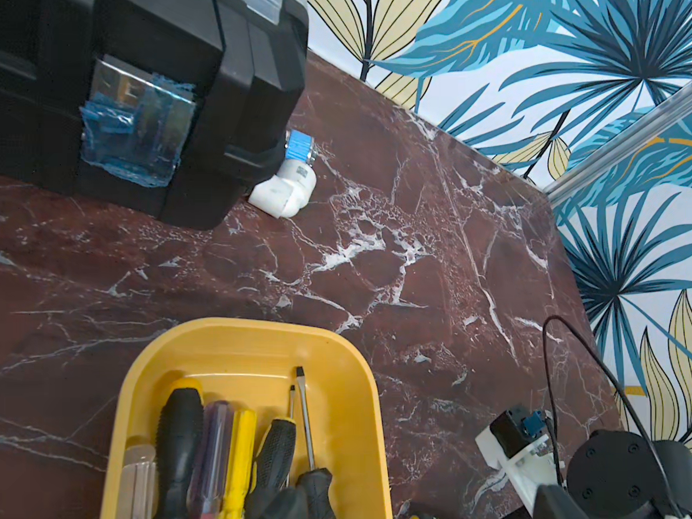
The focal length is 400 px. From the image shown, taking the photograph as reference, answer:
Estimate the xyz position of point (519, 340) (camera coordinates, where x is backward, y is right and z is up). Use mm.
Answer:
(-548, 259, -113)

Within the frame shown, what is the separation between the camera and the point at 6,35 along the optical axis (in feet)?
0.722

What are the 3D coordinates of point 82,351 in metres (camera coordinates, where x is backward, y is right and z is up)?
(-0.288, -0.164, -0.056)

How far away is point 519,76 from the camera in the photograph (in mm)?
651

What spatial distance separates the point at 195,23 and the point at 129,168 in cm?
9.8

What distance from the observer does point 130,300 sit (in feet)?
1.040

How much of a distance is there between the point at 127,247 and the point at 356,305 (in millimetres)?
202

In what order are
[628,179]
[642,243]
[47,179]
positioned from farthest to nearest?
[628,179] > [642,243] > [47,179]

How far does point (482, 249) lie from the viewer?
1.969 feet

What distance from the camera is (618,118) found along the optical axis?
723 mm

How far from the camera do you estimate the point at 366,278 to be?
0.444m

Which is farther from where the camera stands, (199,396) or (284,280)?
(284,280)

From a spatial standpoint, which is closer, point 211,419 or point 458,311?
point 211,419

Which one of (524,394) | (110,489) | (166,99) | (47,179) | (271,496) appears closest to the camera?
(110,489)

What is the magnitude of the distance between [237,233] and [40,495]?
0.696 feet

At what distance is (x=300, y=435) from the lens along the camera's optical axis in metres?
0.326

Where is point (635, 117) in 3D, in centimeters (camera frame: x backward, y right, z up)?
(-72.2, 59.0, 27.3)

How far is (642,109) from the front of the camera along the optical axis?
0.706 m

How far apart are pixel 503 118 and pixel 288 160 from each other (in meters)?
0.490

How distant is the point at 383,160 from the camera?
0.557 m

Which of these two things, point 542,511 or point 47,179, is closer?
point 542,511

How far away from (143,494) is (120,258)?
0.156 meters

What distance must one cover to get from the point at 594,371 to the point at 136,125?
0.721 meters
